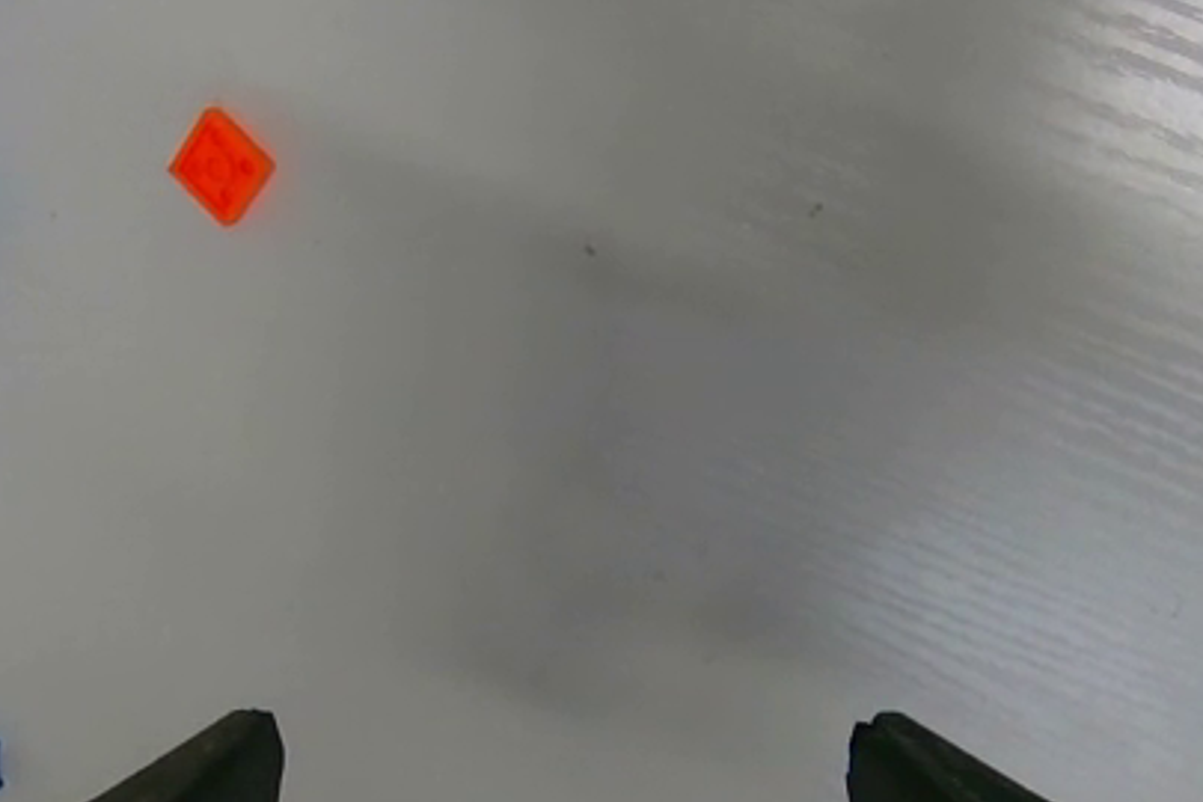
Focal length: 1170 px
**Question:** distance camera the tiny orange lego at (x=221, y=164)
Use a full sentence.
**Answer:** From the viewpoint of this photo, the tiny orange lego at (x=221, y=164) is 0.23 metres away.

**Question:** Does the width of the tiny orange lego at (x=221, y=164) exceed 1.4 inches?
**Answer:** no

